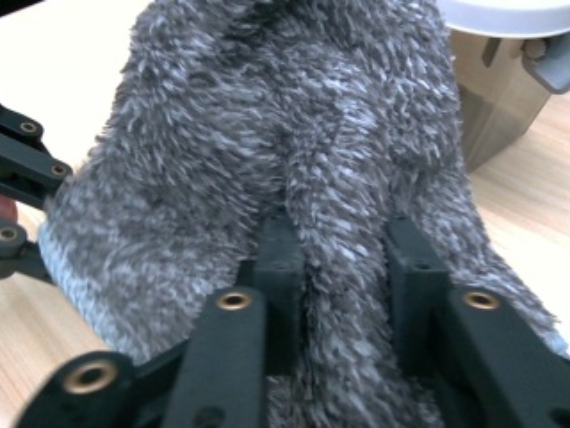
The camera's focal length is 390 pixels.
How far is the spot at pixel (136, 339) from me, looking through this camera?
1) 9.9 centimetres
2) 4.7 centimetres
1
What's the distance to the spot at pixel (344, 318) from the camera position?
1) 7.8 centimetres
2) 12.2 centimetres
1
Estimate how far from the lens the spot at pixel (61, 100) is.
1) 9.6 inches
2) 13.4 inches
2
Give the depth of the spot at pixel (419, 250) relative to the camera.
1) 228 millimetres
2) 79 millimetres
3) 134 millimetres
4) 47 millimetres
2
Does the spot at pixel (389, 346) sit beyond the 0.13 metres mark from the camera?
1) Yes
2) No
2
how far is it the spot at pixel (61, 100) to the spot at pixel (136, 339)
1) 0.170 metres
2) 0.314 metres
2
